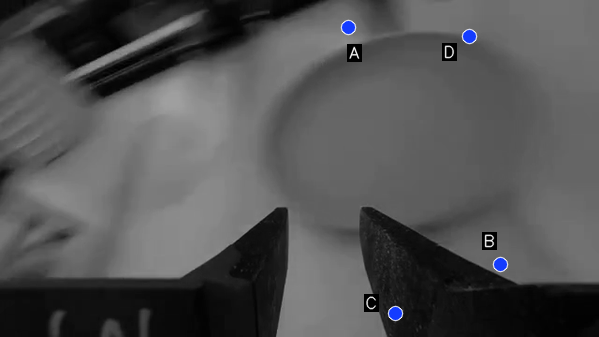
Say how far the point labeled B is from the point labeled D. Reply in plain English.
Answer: About 207 millimeters apart.
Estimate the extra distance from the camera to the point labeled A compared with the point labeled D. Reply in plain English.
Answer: Estimated 84 millimeters.
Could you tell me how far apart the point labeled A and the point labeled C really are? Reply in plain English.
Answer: 342 millimeters
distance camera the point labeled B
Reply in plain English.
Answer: 153 millimeters, roughly.
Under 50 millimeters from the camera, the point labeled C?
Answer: No
